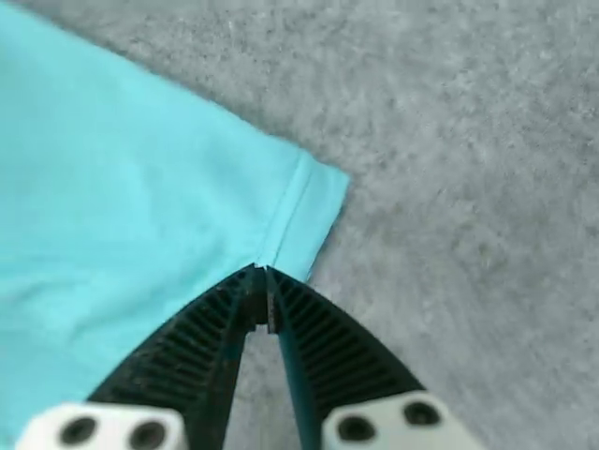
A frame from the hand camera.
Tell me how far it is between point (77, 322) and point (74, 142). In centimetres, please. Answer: 8.0 centimetres
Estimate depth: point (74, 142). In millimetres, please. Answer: 172 millimetres
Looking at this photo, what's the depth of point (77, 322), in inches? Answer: 7.5 inches
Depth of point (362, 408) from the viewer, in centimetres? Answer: 7.7 centimetres
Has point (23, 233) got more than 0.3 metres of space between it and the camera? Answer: no
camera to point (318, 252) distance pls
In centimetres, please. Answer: 19.9 centimetres
